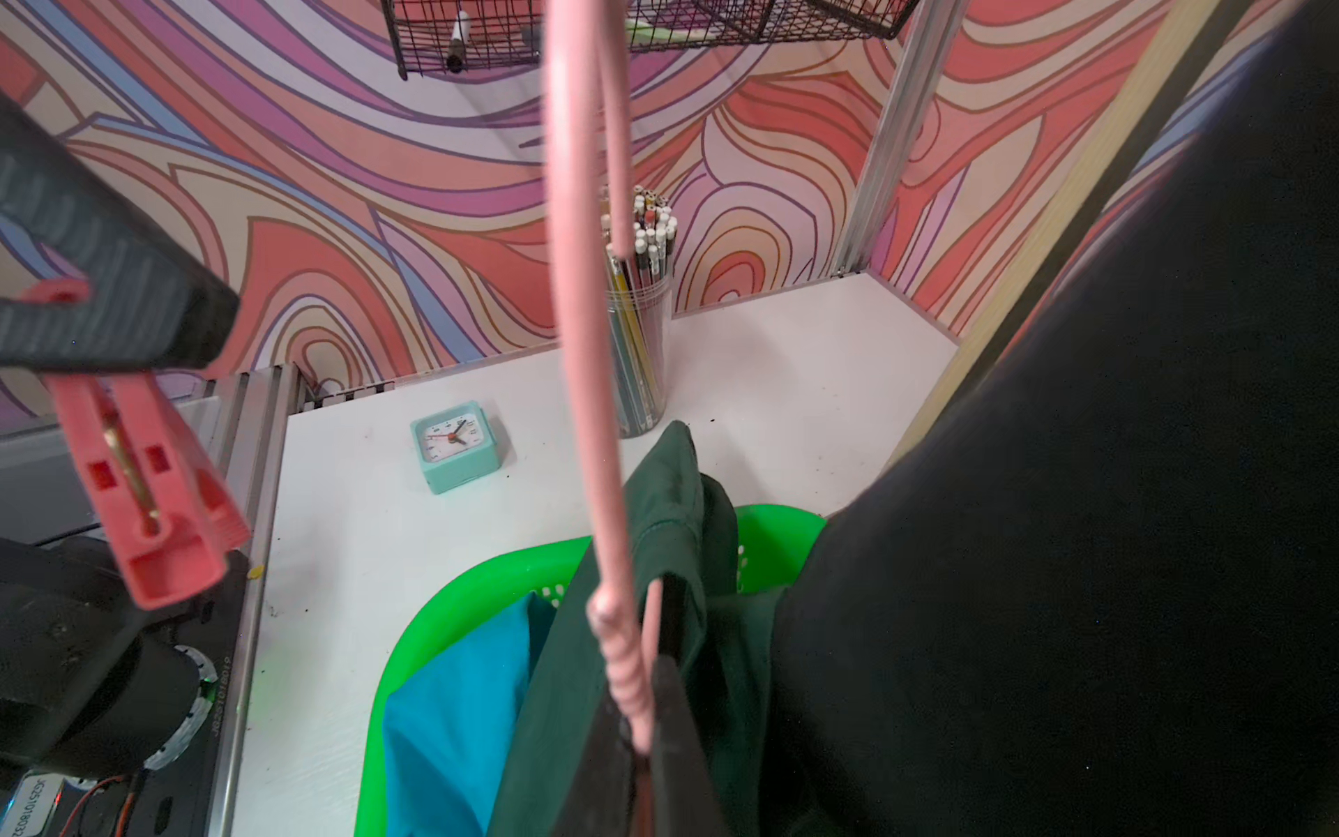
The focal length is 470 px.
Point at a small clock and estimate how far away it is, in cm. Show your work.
Pixel: (453, 437)
Opposite edges: (440, 412), (469, 481)
Span in the image = √((469 - 440)² + (481 - 412)²) = 75 px
Physical span ≈ 6.5 cm
Distance = focal length × physical span / span in the image = 470 × 6.5 / 75 = 40.7 cm
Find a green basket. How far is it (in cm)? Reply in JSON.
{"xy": [778, 530], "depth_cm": 28.5}
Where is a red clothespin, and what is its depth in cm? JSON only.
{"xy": [174, 524], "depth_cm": 9.1}
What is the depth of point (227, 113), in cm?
35.5
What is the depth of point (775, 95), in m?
0.505
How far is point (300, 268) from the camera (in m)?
0.443
